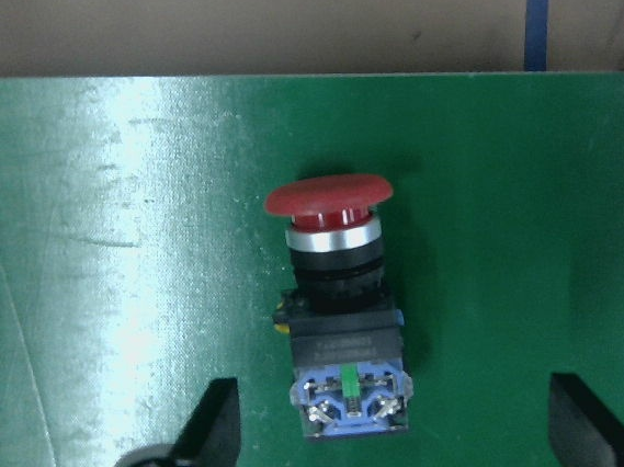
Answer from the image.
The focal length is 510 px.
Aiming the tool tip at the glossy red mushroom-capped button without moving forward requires 0.02 m to the left and 0.06 m up.
